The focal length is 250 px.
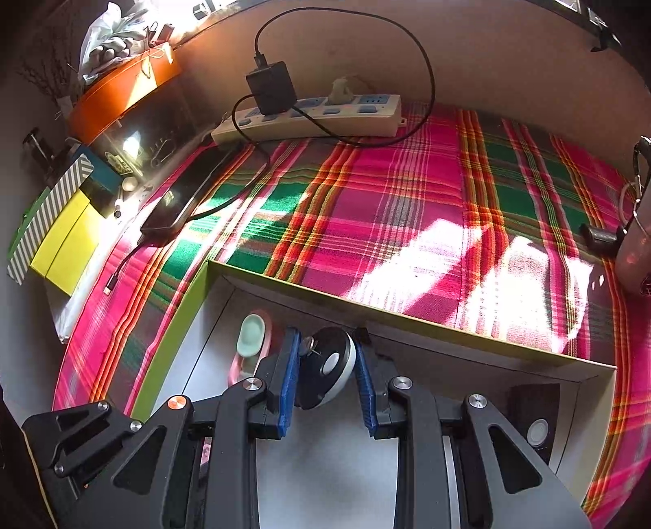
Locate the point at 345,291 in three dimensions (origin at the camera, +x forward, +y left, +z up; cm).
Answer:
(14.8, -1.3, -1.1)

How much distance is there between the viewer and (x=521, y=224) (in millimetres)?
144

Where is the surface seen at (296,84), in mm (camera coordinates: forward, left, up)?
(308, 42, 293)

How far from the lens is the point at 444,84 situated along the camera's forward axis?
0.766 ft

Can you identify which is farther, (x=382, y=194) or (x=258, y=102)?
(x=258, y=102)

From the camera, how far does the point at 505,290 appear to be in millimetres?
124

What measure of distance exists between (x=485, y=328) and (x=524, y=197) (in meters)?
0.13

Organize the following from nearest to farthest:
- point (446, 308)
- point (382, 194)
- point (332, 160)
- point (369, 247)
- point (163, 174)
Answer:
point (446, 308), point (369, 247), point (382, 194), point (332, 160), point (163, 174)

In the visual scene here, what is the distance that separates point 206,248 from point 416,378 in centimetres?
18.6

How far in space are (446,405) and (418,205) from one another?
0.14 meters

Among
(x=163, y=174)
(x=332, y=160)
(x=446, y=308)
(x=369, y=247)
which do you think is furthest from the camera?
(x=163, y=174)

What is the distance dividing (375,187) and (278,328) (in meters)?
0.13

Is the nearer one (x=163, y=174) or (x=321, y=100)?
(x=321, y=100)

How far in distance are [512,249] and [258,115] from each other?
1.086 ft

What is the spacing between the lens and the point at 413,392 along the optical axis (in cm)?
7.3

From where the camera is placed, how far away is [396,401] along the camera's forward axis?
0.07 meters

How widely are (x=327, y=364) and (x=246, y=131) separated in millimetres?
301

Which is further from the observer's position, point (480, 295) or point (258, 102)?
point (258, 102)

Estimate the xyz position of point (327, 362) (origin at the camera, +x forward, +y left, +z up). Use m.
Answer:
(0.104, -0.002, -0.039)

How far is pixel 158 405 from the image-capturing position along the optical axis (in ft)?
0.37

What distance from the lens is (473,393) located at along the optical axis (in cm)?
9.9

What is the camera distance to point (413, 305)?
5.29 inches

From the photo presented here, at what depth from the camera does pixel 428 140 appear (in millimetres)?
216
